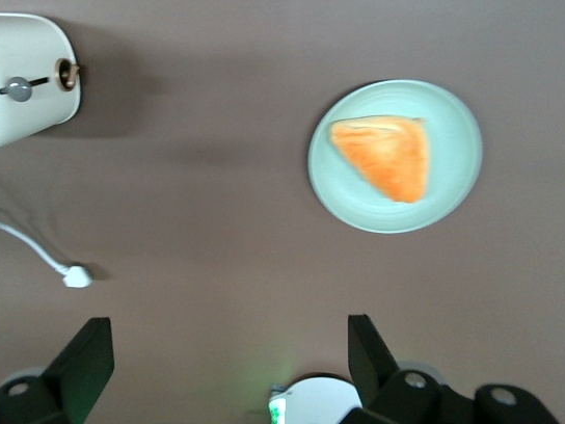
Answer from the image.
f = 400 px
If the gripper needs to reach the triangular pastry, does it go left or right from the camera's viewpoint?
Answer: Right
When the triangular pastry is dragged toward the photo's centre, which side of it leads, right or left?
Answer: Left
